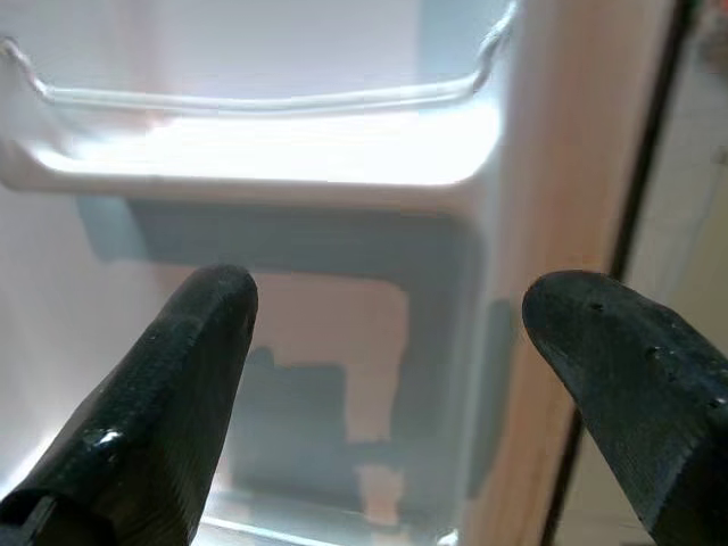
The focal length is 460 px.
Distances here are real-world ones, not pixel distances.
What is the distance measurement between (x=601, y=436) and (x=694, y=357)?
25mm

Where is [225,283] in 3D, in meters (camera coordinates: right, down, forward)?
(-0.026, 0.003, 0.086)

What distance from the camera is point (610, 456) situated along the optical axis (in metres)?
0.079

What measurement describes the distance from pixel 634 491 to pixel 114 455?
0.076m

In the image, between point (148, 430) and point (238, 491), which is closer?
point (148, 430)

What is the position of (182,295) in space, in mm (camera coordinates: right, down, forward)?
(-32, 5, 81)

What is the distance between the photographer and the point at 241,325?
3.49 inches

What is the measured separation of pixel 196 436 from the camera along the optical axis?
0.222ft

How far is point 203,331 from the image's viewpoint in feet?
0.233

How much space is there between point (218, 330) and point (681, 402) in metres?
0.069

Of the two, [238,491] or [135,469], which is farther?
[238,491]

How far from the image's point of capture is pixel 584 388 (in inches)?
3.34

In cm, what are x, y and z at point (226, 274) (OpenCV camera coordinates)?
(-2.7, 0.2, 8.9)

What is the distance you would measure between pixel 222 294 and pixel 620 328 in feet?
0.222

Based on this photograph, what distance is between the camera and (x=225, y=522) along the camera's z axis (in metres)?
0.257

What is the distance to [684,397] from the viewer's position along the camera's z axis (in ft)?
0.202

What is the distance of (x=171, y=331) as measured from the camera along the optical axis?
6.9cm

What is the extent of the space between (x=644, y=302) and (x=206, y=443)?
76 mm

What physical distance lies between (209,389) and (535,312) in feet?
0.223

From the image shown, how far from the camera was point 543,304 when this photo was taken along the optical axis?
0.314ft
